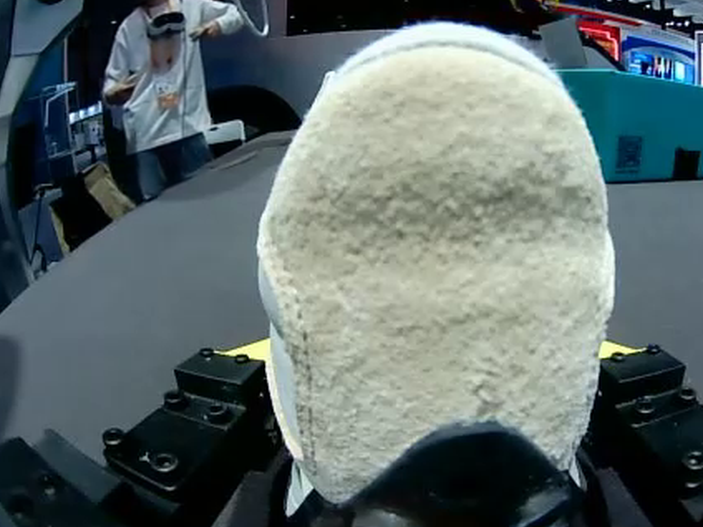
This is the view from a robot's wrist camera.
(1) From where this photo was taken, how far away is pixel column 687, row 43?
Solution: approx. 3235 mm
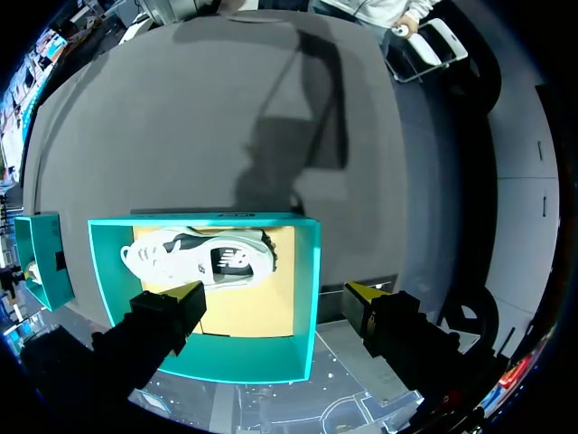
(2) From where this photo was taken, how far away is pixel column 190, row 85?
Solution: approx. 326 mm
